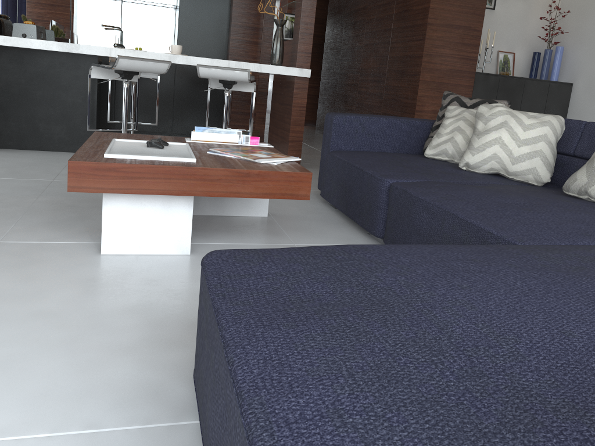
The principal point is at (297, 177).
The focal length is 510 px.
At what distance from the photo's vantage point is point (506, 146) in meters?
2.35

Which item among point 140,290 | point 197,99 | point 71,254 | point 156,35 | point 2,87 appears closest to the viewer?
point 140,290

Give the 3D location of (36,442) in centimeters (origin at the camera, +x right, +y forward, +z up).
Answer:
(-45, 88, -45)

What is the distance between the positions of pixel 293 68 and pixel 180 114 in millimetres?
1783

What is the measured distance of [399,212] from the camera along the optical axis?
2.00m

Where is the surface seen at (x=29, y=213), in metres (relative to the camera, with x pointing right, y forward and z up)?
(-1.12, 2.15, -0.15)

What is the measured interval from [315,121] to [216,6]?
11.2 feet

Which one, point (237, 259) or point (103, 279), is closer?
point (237, 259)

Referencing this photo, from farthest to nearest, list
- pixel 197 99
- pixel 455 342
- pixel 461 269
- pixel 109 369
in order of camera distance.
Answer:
pixel 197 99 > pixel 109 369 > pixel 461 269 > pixel 455 342

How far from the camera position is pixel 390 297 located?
851mm

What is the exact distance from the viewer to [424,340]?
27.9 inches

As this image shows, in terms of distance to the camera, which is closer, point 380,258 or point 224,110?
point 380,258

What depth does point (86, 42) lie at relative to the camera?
17.7ft

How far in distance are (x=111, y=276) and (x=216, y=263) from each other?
759 mm

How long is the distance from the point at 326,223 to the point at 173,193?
3.15 ft

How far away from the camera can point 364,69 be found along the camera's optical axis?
5.73 meters

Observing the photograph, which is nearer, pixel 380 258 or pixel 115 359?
pixel 380 258

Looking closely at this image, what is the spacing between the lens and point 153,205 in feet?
5.86

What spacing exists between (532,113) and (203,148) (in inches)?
60.9

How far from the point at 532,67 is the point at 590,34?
1.85 feet

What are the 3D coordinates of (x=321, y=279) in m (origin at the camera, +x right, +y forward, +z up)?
(0.04, 0.94, -0.19)

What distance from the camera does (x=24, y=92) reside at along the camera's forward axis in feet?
11.6

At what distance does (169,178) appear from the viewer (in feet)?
5.54
